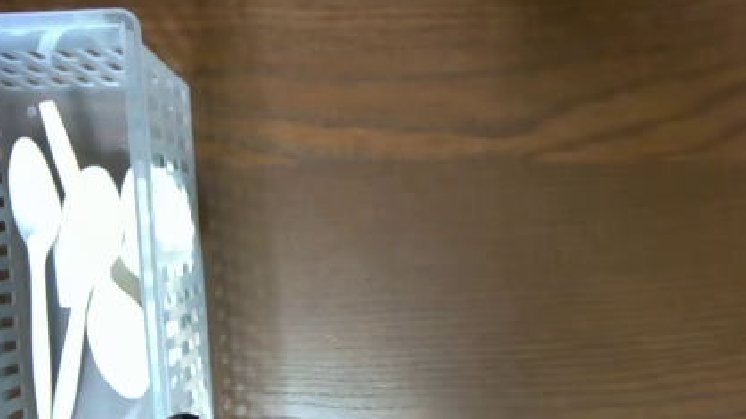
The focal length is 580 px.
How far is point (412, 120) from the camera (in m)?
0.34
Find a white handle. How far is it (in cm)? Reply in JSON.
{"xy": [63, 152], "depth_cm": 31.5}
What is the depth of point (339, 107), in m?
0.34
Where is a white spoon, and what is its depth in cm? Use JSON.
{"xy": [86, 250], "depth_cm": 32.1}
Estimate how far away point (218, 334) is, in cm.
34.3
